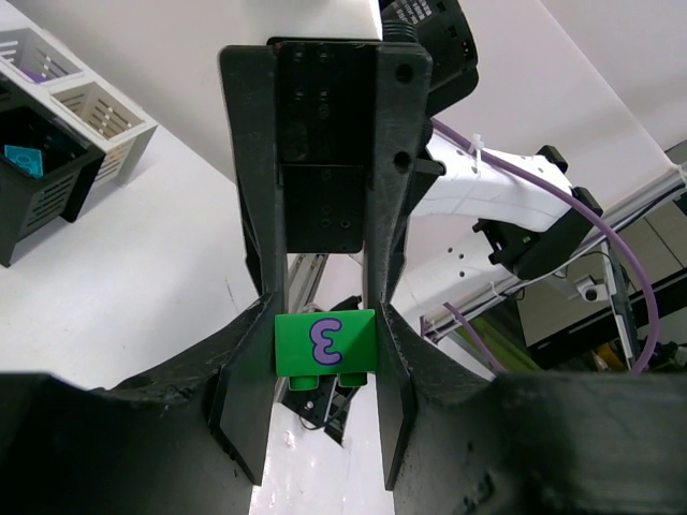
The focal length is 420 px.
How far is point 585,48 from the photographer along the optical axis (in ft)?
2.049

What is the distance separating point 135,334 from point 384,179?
0.456 metres

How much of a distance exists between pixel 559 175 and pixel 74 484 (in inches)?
17.91

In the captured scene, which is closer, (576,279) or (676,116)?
(676,116)

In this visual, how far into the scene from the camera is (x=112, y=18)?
719 millimetres

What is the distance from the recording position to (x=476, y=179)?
0.353 metres

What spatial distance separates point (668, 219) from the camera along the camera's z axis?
3056 millimetres

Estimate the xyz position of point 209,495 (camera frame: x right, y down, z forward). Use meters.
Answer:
(-0.024, 0.042, 0.075)

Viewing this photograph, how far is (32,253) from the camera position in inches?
19.18

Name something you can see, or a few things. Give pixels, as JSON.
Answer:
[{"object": "teal lego", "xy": [22, 159]}]

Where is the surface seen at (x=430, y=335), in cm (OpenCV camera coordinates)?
(19.3, 16.3, 93.0)

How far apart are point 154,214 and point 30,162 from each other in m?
0.193

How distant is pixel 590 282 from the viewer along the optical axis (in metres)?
0.897

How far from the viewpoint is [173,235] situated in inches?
25.20

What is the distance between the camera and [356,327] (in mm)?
133

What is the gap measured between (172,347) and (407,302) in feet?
1.007

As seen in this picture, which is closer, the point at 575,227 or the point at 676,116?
the point at 575,227

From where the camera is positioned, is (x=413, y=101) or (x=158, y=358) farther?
(x=158, y=358)
